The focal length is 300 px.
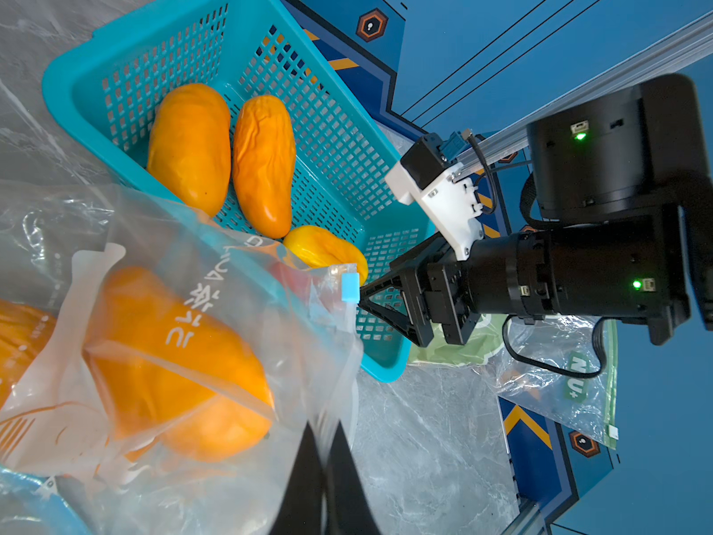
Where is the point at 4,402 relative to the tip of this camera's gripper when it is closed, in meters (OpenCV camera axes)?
(-0.170, 0.016, 0.040)

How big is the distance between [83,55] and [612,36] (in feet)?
2.422

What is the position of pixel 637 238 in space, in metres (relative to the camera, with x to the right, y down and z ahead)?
(0.151, -0.015, 0.180)

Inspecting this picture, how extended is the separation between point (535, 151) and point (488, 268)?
0.255 ft

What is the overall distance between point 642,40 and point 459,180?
60.1cm

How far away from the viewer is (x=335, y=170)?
0.424 metres

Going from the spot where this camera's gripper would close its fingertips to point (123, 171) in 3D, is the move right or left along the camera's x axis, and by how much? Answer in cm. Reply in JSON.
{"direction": "left", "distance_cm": 13.6}

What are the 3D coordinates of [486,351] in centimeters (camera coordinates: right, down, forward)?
(17.4, 10.7, 43.2)

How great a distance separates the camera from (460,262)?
244 millimetres

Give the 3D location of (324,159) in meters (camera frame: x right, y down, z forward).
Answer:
(-0.048, -0.142, 0.413)

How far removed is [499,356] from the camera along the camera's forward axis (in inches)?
17.43

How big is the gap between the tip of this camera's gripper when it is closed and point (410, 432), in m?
0.409

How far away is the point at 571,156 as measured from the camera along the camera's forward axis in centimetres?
17.2

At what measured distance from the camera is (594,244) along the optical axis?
0.192 m

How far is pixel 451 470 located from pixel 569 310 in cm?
40.1

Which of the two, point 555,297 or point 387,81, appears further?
point 387,81

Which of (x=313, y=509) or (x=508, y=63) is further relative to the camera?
(x=508, y=63)

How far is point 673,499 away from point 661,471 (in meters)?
0.037

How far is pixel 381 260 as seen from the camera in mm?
424

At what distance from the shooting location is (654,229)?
0.568 feet

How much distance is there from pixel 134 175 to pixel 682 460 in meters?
0.832

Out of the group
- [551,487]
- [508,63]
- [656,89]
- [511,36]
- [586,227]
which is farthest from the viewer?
[551,487]

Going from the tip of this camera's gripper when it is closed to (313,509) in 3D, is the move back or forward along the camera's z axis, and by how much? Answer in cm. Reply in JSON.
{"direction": "back", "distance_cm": 3.4}

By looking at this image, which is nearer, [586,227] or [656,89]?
[656,89]

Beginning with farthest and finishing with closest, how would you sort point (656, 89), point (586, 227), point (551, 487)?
point (551, 487), point (586, 227), point (656, 89)

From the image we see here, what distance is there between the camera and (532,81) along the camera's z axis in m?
0.606

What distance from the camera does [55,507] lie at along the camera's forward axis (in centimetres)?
15.9
